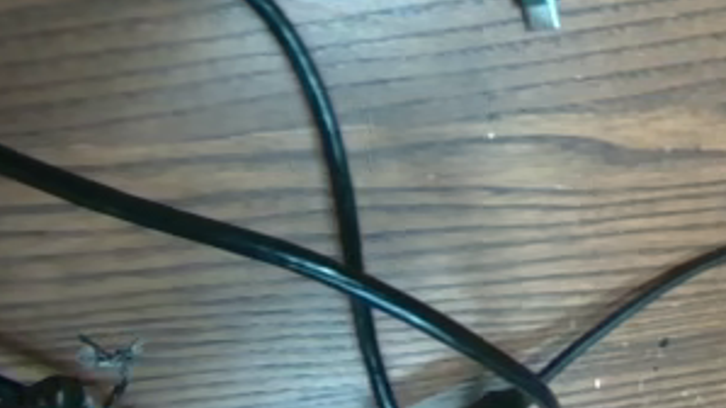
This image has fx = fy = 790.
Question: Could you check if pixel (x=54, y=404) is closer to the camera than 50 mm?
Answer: Nope

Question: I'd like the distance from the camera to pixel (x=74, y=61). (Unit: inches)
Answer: Maybe 7.4 in.

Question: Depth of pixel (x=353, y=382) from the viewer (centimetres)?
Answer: 22.4 cm, roughly.

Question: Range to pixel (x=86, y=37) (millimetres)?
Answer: Estimated at 186 mm.

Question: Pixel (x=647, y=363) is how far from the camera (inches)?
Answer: Somewhere near 9.4 in.

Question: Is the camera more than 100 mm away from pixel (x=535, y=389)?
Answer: Yep

